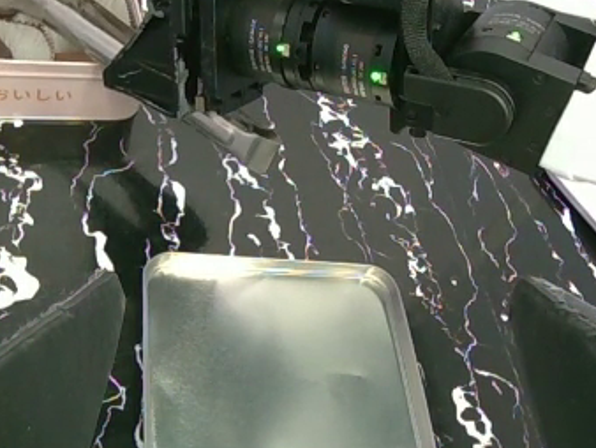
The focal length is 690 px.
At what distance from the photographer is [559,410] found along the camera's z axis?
121mm

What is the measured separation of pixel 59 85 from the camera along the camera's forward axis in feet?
1.566

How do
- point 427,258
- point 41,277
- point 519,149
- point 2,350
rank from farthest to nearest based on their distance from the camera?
point 427,258
point 41,277
point 519,149
point 2,350

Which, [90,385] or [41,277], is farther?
[41,277]

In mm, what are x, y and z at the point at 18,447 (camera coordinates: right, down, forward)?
(-41, 33, 102)

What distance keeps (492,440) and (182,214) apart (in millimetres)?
270

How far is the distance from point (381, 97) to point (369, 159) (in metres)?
0.234

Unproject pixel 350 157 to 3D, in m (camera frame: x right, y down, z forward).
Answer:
(0.045, -0.057, 0.591)

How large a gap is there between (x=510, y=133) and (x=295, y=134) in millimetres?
274

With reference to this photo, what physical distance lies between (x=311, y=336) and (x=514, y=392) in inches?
6.38

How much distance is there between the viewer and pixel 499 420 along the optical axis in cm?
48.7

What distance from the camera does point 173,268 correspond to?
0.466 metres

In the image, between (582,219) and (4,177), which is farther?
(582,219)

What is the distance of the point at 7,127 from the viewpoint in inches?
19.28

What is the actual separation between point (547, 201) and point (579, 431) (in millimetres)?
571

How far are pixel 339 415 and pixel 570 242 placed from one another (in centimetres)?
30.7

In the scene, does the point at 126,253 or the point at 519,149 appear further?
the point at 126,253

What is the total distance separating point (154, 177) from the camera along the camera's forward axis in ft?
1.665

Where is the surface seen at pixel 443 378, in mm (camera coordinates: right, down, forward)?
(105, 111, 492)

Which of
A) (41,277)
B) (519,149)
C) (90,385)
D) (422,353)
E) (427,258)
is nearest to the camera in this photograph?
(90,385)

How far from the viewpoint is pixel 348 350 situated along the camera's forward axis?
477 mm

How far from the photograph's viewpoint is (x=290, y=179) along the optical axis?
0.552m

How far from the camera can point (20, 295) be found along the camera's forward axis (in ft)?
1.386
